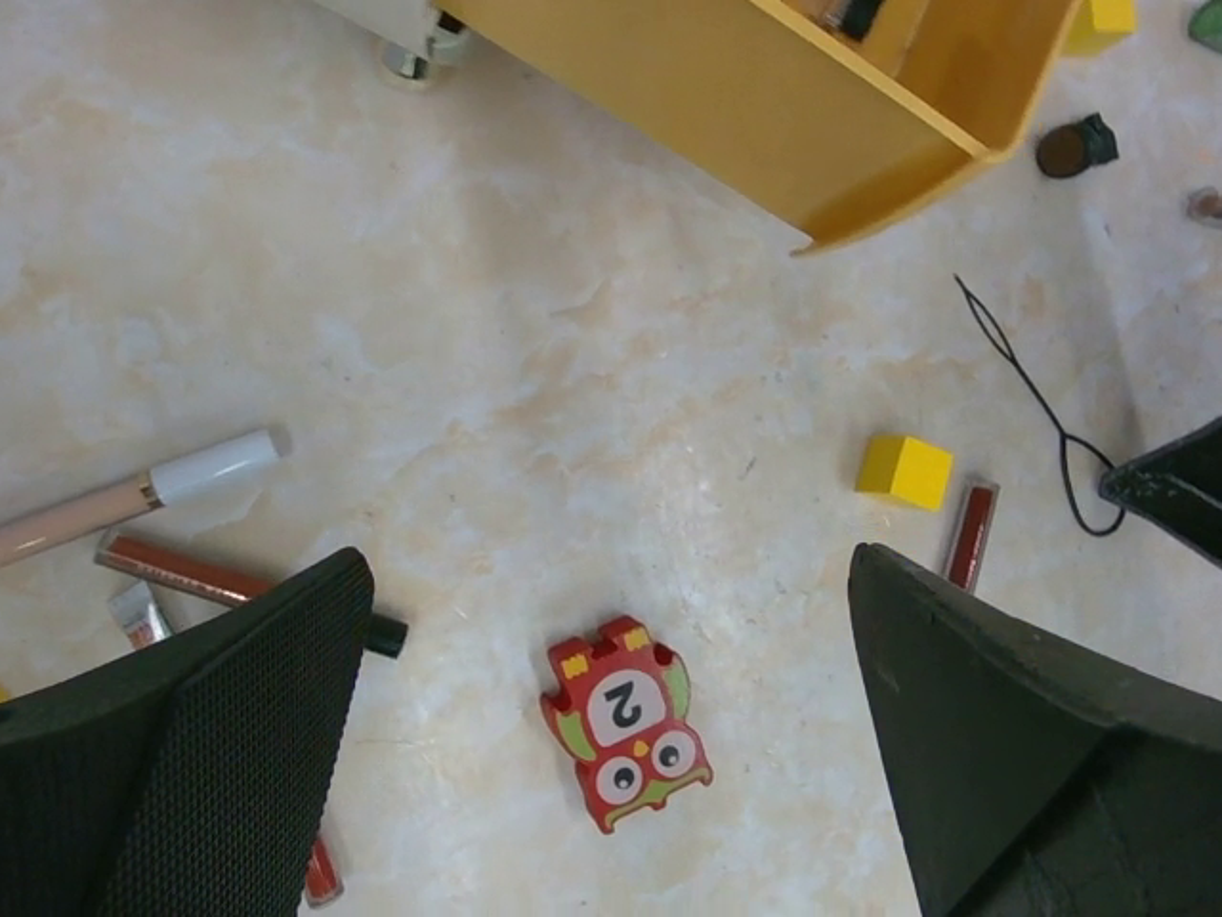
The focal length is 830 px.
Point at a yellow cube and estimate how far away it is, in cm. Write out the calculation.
Location: (907, 467)
Endpoints: (863, 458), (948, 482)
Size in the image = √((948 - 863)² + (482 - 458)²) = 88 px
Actual size ≈ 3.5 cm
Depth = focal length × actual size / size in the image = 830 × 3.5 / 88 = 33.0 cm
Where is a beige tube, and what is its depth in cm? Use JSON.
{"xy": [121, 501], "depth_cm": 26.6}
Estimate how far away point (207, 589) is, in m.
0.273
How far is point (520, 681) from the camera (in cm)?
31.4
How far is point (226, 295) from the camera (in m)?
0.286
